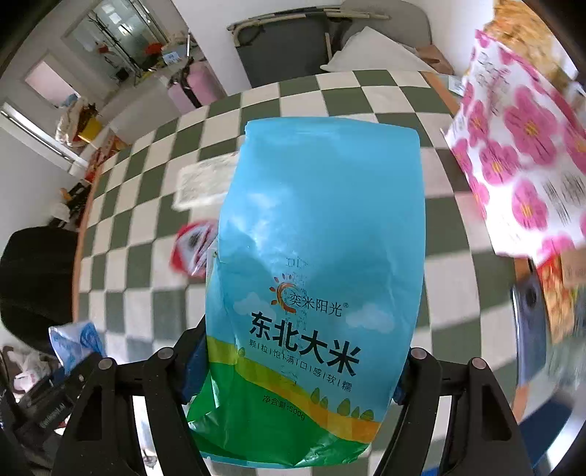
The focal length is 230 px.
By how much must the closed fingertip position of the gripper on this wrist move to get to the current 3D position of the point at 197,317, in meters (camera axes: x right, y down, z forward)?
(-0.125, 0.052, 0.138)

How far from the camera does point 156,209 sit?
0.332 m

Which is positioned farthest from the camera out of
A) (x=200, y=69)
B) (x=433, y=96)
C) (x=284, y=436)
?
(x=200, y=69)

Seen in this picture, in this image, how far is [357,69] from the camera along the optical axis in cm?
61.4

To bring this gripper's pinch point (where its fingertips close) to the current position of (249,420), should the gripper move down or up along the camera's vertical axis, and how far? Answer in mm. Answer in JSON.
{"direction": "down", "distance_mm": 46}

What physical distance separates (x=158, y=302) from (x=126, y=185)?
0.929 ft

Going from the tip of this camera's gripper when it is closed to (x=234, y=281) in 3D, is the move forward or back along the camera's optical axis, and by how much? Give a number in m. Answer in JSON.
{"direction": "back", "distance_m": 0.039}

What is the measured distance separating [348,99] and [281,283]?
368 mm

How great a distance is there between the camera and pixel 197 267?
0.910 ft

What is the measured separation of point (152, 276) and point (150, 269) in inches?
0.50

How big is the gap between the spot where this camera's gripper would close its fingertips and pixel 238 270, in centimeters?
5.3

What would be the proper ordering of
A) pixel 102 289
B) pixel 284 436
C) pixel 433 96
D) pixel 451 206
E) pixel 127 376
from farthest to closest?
1. pixel 102 289
2. pixel 433 96
3. pixel 451 206
4. pixel 284 436
5. pixel 127 376

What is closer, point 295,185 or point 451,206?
point 295,185

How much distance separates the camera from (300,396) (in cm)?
8.1

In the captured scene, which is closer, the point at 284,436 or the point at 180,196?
the point at 284,436

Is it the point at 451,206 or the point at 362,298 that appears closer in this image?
the point at 362,298

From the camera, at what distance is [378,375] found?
0.071 metres

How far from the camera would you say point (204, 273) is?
0.280 m

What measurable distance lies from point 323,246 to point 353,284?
1.7cm

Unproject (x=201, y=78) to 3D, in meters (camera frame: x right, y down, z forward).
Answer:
(-0.499, -0.953, 0.904)

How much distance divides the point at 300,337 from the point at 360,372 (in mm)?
27

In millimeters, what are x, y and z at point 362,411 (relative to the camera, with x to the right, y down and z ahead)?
(29, 66, 71)

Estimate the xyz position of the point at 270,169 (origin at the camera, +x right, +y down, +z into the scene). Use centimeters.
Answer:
(-0.9, -3.2, 8.7)

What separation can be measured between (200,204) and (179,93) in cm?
112.6

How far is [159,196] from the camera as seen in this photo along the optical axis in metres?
0.339

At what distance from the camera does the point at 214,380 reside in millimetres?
87

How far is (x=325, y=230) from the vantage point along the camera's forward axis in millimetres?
78
